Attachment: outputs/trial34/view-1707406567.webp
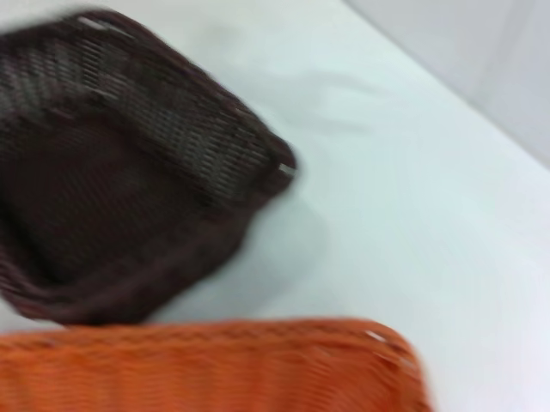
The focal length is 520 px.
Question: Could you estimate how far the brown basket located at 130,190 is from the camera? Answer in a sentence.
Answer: The camera is 440 mm from the brown basket located at 130,190.

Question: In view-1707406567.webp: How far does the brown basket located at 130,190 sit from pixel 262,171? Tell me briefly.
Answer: Estimated: 123 mm.

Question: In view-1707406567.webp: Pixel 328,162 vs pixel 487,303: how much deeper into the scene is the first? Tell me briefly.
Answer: Estimated 87 mm.

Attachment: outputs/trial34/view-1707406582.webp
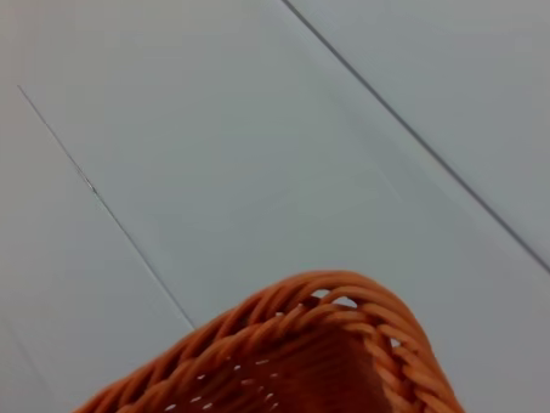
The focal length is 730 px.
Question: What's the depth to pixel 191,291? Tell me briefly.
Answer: Close to 546 mm.

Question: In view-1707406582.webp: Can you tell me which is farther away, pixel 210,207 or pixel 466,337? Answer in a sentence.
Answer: I think pixel 210,207.

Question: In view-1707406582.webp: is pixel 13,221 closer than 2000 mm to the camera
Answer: yes

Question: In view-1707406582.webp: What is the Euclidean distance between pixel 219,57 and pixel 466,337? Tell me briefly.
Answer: Around 255 mm, point to point.

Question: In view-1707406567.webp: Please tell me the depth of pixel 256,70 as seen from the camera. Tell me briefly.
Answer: Around 570 mm.

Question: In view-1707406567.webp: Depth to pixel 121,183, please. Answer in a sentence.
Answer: That's 443 mm.

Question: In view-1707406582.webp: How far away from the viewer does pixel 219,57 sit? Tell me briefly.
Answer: Roughly 520 mm.

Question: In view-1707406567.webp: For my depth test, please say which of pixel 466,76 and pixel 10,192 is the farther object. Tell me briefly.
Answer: Farther: pixel 466,76

